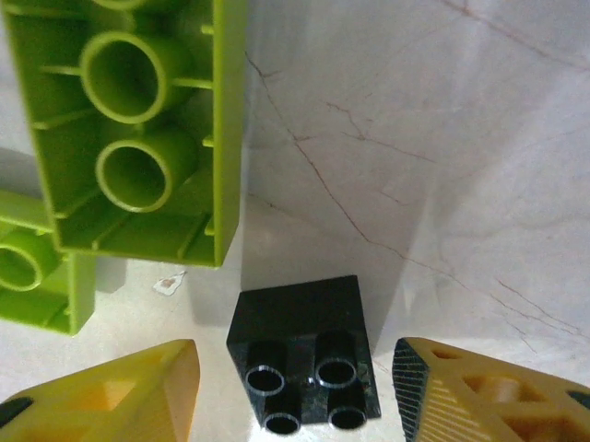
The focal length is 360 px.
Left or right of the claw is the lime-green lego located at (x=132, y=83)?
left

Should the arm shift up or down, in the image from its camera, to be aimed at the lime-green lego located at (x=132, y=83)?
up

